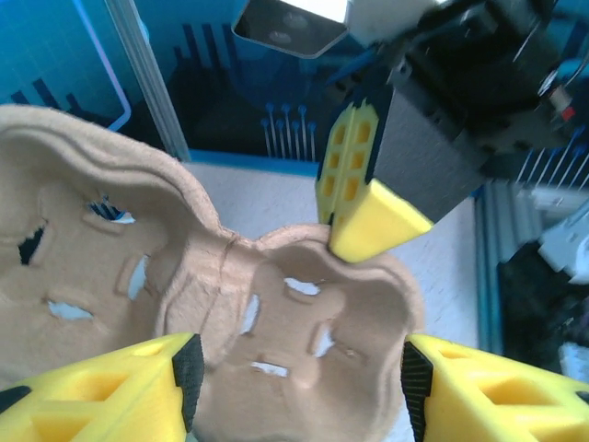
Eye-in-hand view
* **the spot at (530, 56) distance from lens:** 12 cm
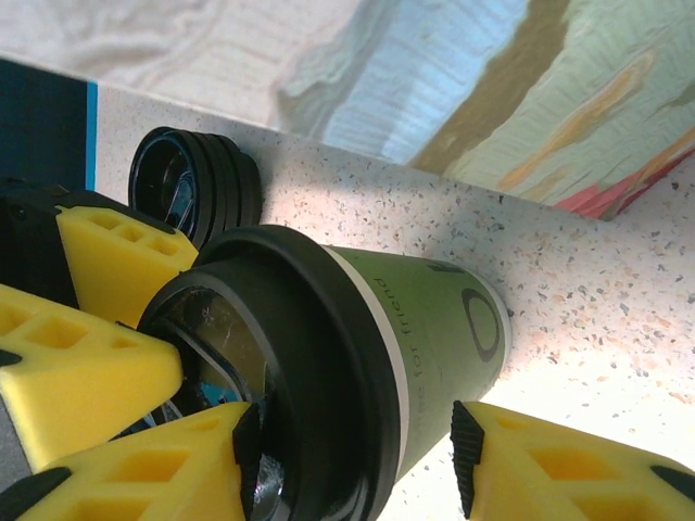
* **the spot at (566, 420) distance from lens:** 16 cm
